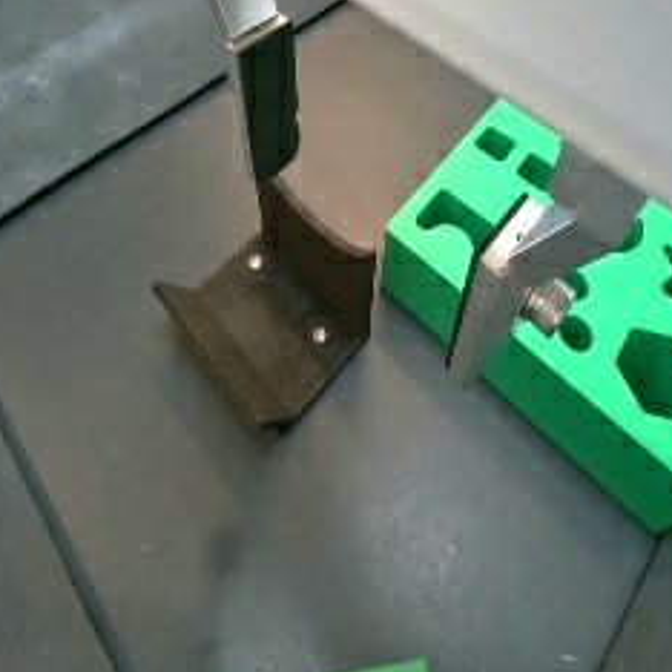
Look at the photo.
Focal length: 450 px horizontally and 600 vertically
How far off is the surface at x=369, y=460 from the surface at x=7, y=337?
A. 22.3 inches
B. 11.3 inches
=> B
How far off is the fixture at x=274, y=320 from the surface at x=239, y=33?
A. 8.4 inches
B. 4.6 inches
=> A
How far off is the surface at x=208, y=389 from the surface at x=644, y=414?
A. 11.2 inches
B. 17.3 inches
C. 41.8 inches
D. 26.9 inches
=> A
